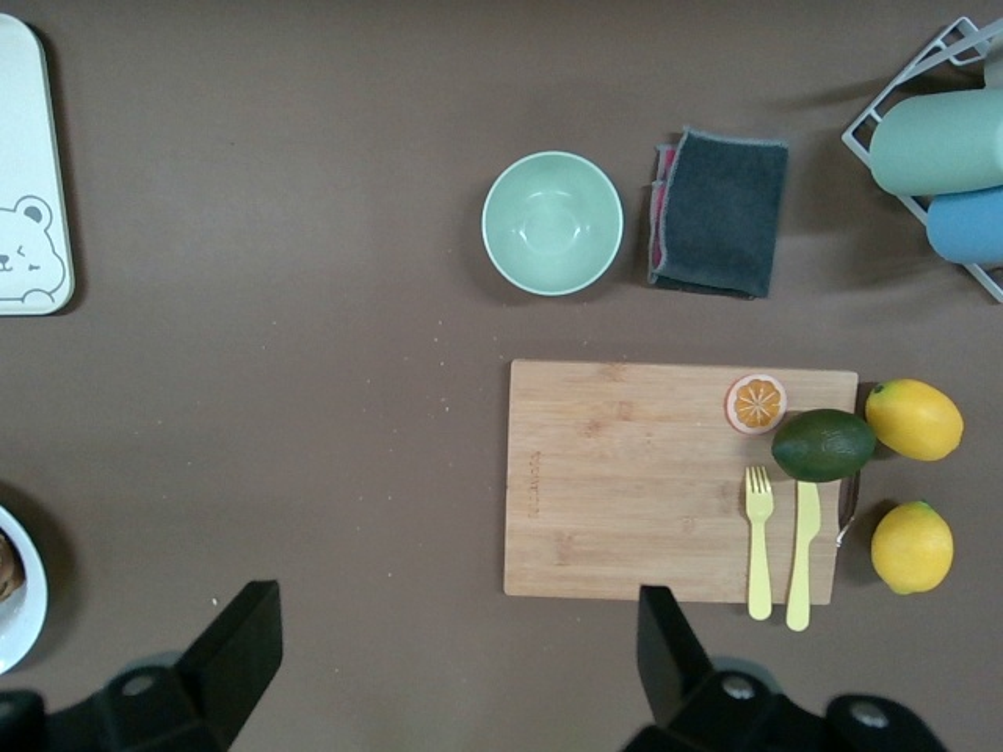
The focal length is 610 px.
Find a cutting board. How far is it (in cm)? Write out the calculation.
Position in the image: (629, 458)
Edge pixels: (677, 598), (684, 366)
Apparent size = √((684 - 677)² + (598 - 366)²) = 232 px
Physical size ≈ 23.5 cm
Distance from the camera = focal length × physical size / apparent size = 610 × 23.5 / 232 = 61.8 cm
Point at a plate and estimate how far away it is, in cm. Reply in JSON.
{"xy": [25, 607], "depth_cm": 61.1}
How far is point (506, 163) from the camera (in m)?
0.562
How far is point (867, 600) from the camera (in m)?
0.619
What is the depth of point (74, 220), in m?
0.576
